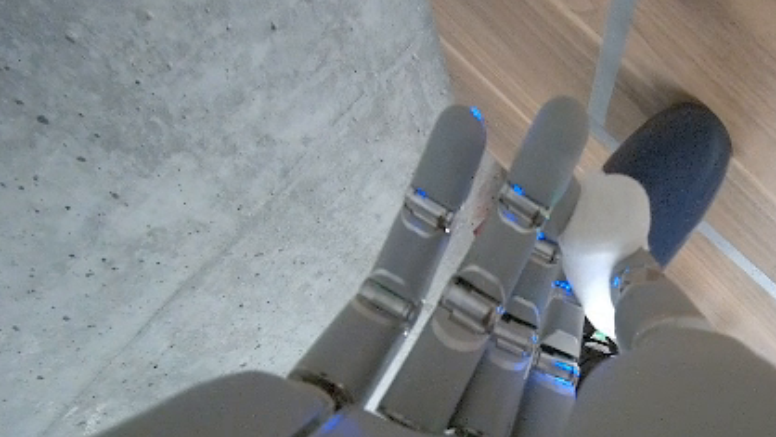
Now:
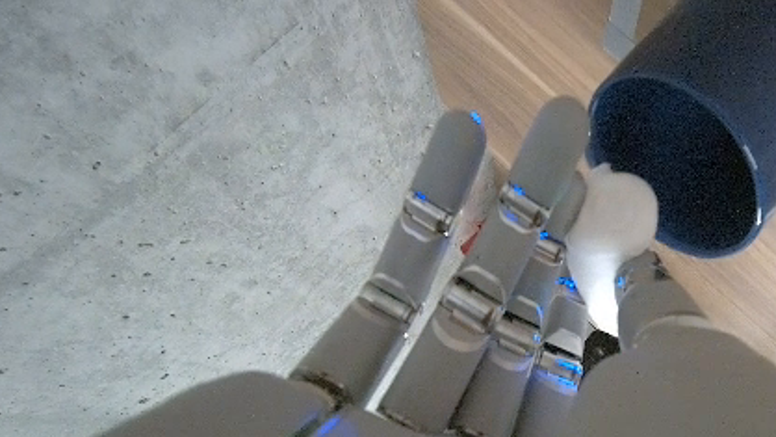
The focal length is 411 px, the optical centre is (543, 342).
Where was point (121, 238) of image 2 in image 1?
[246, 252]
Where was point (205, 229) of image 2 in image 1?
[294, 239]
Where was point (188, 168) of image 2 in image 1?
[289, 200]
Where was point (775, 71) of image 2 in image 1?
[656, 206]
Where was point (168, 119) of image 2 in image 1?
[281, 171]
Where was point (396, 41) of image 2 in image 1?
[429, 87]
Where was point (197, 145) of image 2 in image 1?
[296, 184]
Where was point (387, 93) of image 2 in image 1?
[420, 124]
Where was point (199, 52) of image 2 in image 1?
[304, 125]
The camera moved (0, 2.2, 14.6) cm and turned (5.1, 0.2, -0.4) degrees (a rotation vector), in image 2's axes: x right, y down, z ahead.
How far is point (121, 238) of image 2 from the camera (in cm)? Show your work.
Same point in image 1: (246, 252)
Lens distortion: small, but non-square pixels can throw off triangulation
Depth by eye: about 33.9 cm
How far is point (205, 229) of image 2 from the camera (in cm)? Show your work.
Same point in image 1: (294, 239)
Lens distortion: small, but non-square pixels can throw off triangulation
Depth by eye: about 39.1 cm
